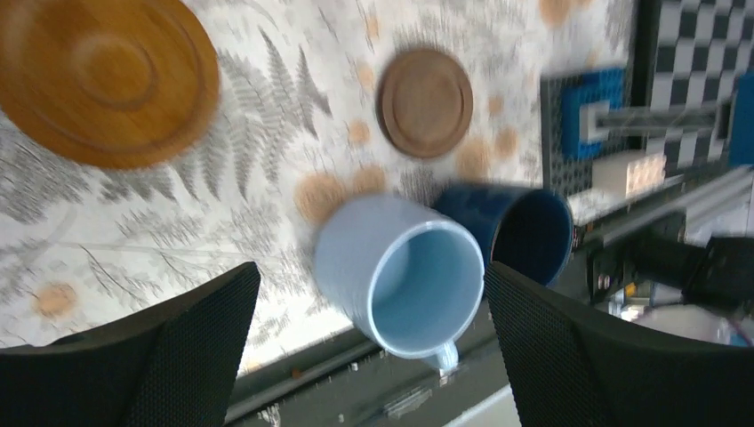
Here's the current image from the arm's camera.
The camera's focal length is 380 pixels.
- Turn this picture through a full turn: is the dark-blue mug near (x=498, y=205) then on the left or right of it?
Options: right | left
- right
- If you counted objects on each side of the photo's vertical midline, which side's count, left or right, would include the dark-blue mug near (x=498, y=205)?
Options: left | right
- right
